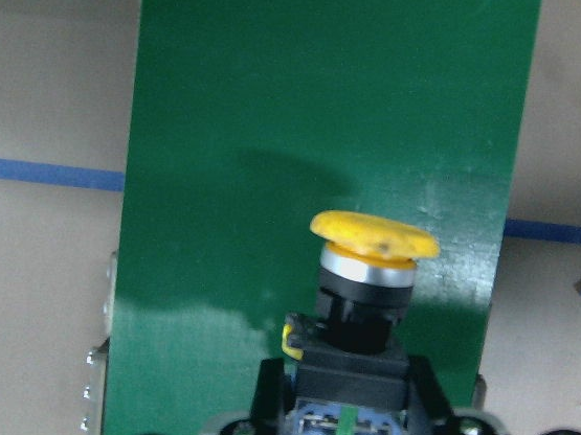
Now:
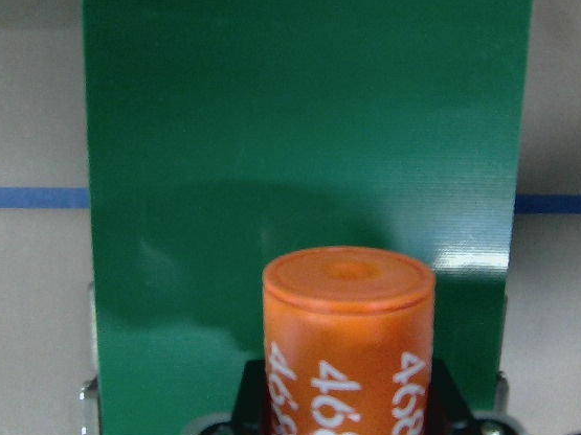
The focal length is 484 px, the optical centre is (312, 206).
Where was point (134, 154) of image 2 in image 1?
[170, 137]
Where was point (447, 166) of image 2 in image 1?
[448, 178]
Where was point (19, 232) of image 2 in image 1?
[37, 206]
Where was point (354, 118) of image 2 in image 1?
[370, 126]
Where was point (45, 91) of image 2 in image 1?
[81, 77]
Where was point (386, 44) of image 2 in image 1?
[405, 64]
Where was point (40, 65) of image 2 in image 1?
[79, 52]
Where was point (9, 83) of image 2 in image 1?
[48, 66]
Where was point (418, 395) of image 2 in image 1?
moved
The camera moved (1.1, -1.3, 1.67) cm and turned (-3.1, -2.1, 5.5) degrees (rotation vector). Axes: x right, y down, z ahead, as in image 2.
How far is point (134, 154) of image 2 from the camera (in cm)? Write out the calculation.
Match in image 1: (170, 137)
Lens distortion: small
With the camera's turn undone = (170, 137) rotated by (3.1, 2.1, -5.5) degrees = (181, 124)
Disparity in x = 181 − 134 = 47 px
Pixels from centre = 181 − 312 = -131 px
Depth = (focal length × move right − pixels from centre × move ahead) ÷ disparity = (484 × 1.1 − (-131) × 1.67) ÷ 47 = (532.4 − (-218.77)) ÷ 47 = 751.17 ÷ 47 = 16.0 cm
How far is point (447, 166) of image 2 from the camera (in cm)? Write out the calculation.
Match in image 1: (448, 178)
Lens distortion: small
With the camera's turn undone = (448, 178) rotated by (3.1, 2.1, -5.5) degrees = (463, 137)
Disparity in y = 137 − 166 = -29 px
Pixels from centre = 137 − 206 = -69 px
Depth = (focal length × move down − pixels from centre × move ahead) ÷ disparity = (484 × (-1.3) − (-69) × 1.67) ÷ (-29) = (-629.2 − (-115.23)) ÷ (-29) = -513.97 ÷ (-29) = 17.7 cm
